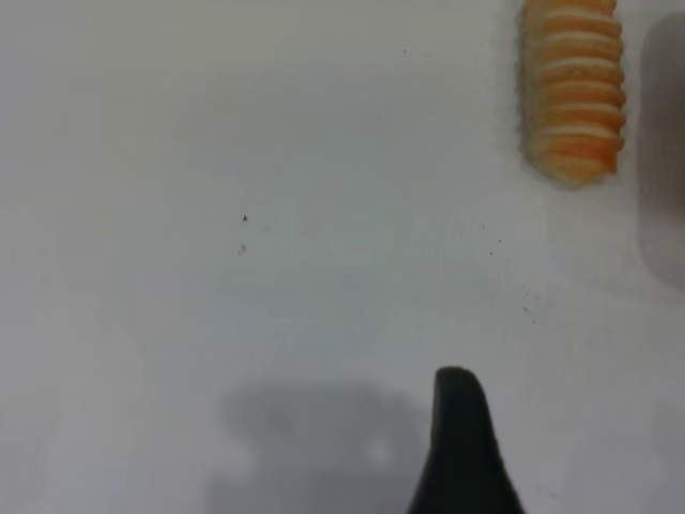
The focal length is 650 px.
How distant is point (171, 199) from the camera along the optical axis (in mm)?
443

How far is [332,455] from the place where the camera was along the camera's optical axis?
408 millimetres

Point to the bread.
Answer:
(572, 91)

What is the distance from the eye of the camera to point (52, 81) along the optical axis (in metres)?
0.462

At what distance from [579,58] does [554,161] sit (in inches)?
2.68

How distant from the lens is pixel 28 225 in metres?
0.440

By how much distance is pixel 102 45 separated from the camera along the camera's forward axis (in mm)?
467

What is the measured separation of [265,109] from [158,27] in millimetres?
99

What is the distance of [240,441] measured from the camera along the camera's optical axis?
41.0 cm

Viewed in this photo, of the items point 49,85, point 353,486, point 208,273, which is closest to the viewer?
point 353,486

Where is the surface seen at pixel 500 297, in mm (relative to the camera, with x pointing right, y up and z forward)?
(98, -21, 429)

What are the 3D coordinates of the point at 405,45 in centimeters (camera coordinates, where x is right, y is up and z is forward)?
(3.9, 15.6, 46.8)

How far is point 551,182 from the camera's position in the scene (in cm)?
44.7

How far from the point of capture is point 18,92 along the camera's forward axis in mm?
460

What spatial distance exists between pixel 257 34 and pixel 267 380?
244mm

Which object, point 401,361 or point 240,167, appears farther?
point 240,167

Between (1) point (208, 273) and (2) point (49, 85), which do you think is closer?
(1) point (208, 273)

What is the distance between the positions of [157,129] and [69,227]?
0.089 meters
